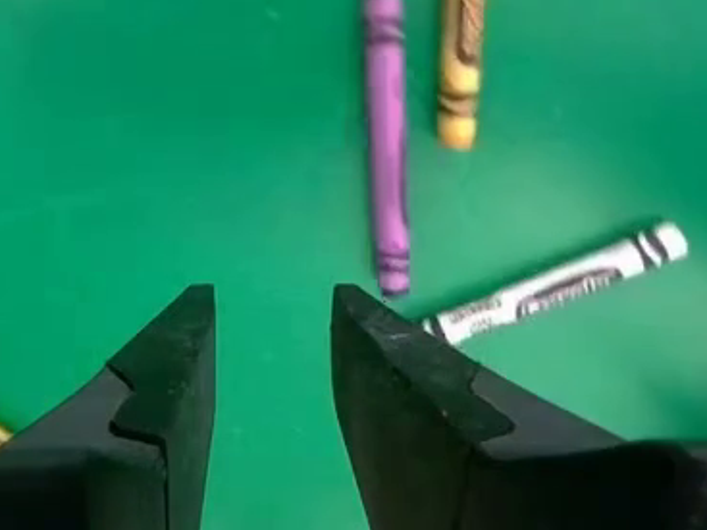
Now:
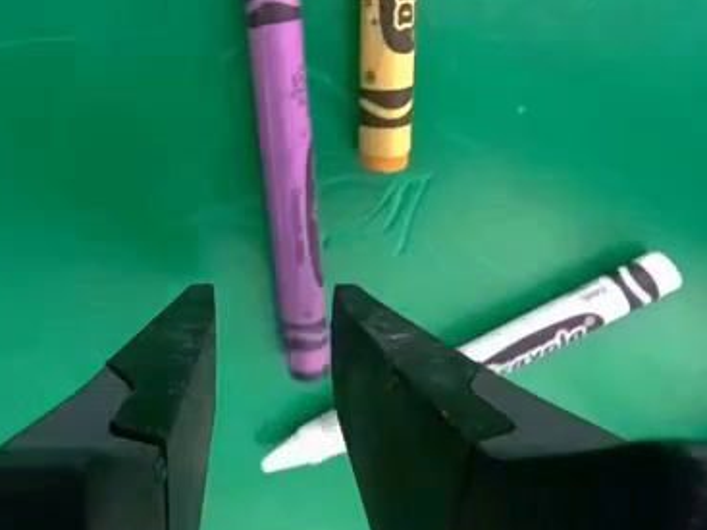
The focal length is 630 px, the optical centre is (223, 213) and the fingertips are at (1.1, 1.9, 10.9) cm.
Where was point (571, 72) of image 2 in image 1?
[600, 82]
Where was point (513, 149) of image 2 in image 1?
[554, 138]
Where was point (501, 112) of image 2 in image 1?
[546, 110]
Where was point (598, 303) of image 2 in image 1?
[618, 259]
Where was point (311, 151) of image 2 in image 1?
[403, 136]
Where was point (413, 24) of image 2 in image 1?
[477, 47]
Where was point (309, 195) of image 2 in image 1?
[399, 162]
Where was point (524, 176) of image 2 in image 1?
[562, 158]
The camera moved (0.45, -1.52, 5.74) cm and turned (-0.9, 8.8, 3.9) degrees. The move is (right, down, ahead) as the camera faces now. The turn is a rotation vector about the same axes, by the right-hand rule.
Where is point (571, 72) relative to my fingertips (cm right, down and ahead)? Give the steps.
In image 1: (600, 82)
Lens distortion: small
Without the rotation = (600, 82) rotated by (0.9, -8.8, -3.9) degrees = (471, 61)
Disparity in x = 471 − 571 = -100 px
Pixels from centre = 471 − 223 = 248 px
Depth = (focal length × move right − pixels from centre × move ahead) ÷ disparity = (630 × 0.45 − 248 × 5.74) ÷ (-100) = (283.5 − 1423.52) ÷ (-100) = -1140.02 ÷ (-100) = 11.4 cm
Right of the camera = (x − centre x) × depth ÷ focal length = (571 − 223) × 11.4 ÷ 630 = 6.3 cm
Down from the camera = (y − centre y) × depth ÷ focal length = (72 − 213) × 11.4 ÷ 630 = -2.6 cm
From the fingertips = (right, down, depth) − fingertips = (6.3, -2.6, 11.4) − (1.1, 1.9, 10.9) = (5.2, -4.5, 0.5) cm
If I closed now, would that point be between the fingertips? no
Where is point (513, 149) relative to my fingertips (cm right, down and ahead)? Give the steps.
In image 1: (554, 138)
Lens distortion: small
Without the rotation = (554, 138) rotated by (0.9, -8.8, -3.9) degrees = (434, 115)
Disparity in x = 434 − 513 = -79 px
Pixels from centre = 434 − 223 = 211 px
Depth = (focal length × move right − pixels from centre × move ahead) ÷ disparity = (630 × 0.45 − 211 × 5.74) ÷ (-79) = (283.5 − 1211.14) ÷ (-79) = -927.64 ÷ (-79) = 11.7 cm
Right of the camera = (x − centre x) × depth ÷ focal length = (513 − 223) × 11.7 ÷ 630 = 5.4 cm
Down from the camera = (y − centre y) × depth ÷ focal length = (149 − 213) × 11.7 ÷ 630 = -1.2 cm
From the fingertips = (right, down, depth) − fingertips = (5.4, -1.2, 11.7) − (1.1, 1.9, 10.9) = (4.3, -3.1, 0.8) cm
If I closed now, would that point be between the fingertips? no
